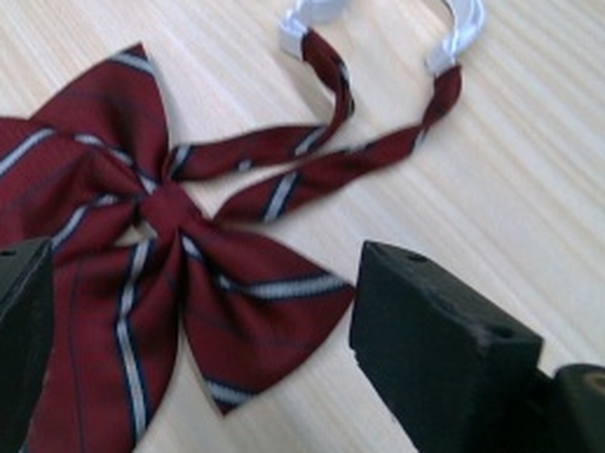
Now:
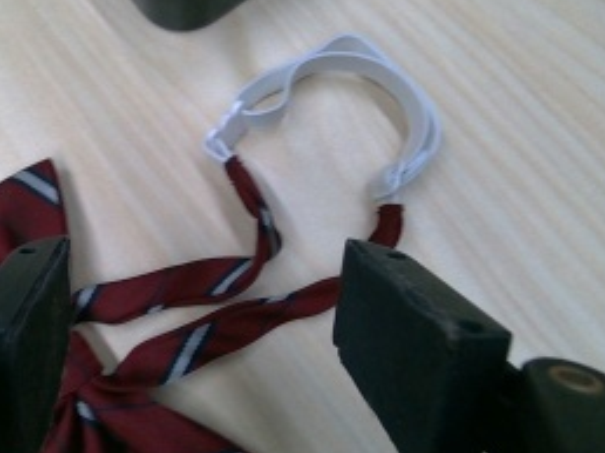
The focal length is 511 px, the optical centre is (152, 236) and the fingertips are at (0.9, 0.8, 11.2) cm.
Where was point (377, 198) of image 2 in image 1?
[430, 73]
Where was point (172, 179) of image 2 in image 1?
[248, 63]
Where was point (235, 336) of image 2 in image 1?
[322, 183]
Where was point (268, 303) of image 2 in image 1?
[347, 155]
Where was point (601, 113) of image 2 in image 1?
out of view
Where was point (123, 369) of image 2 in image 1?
[221, 212]
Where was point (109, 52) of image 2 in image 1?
out of view
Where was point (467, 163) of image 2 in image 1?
[505, 43]
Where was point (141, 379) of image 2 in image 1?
[240, 218]
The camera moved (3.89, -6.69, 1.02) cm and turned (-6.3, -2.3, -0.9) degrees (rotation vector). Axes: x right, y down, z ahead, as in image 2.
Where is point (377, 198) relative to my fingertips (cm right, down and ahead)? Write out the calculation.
Match in image 1: (430, 73)
Lens distortion: small
Corrected for the turn = (430, 73) rotated by (6.3, 2.3, 0.9) degrees = (473, 9)
Disparity in y = 9 - 198 = -189 px
Pixels from centre = 9 - 236 = -227 px
Depth = (focal length × move down - pixels from centre × move ahead) / disparity = (511 × (-6.69) - (-227) × 1.02) / (-189) = (-3418.59 - (-231.54)) / (-189) = -3187.05 / (-189) = 16.9 cm
Right of the camera = (x - centre x) × depth / focal length = (377 - 152) × 16.9 / 511 = 7.4 cm
Down from the camera = (y - centre y) × depth / focal length = (198 - 236) × 16.9 / 511 = -1.3 cm
Offset = (right, down, depth) - fingertips = (7.4, -1.3, 16.9) - (0.9, 0.8, 11.2) = (6.5, -2.1, 5.7) cm
Would closing now pinch that exact spot? no
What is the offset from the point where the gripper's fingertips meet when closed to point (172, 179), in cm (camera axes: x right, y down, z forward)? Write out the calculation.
Match in image 1: (248, 63)
Lens distortion: small
Corrected for the turn = (248, 63) rotated by (6.3, 2.3, 0.9) degrees = (278, -2)
Disparity in y = -2 - 179 = -181 px
Pixels from centre = -2 - 236 = -238 px
Depth = (focal length × move down - pixels from centre × move ahead) / disparity = (511 × (-6.69) - (-238) × 1.02) / (-181) = (-3418.59 - (-242.76)) / (-181) = -3175.83 / (-181) = 17.5 cm
Right of the camera = (x - centre x) × depth / focal length = (172 - 152) × 17.5 / 511 = 0.7 cm
Down from the camera = (y - centre y) × depth / focal length = (179 - 236) × 17.5 / 511 = -2.0 cm
Offset = (right, down, depth) - fingertips = (0.7, -2.0, 17.5) - (0.9, 0.8, 11.2) = (-0.2, -2.8, 6.3) cm
Would closing now pinch that exact spot? no
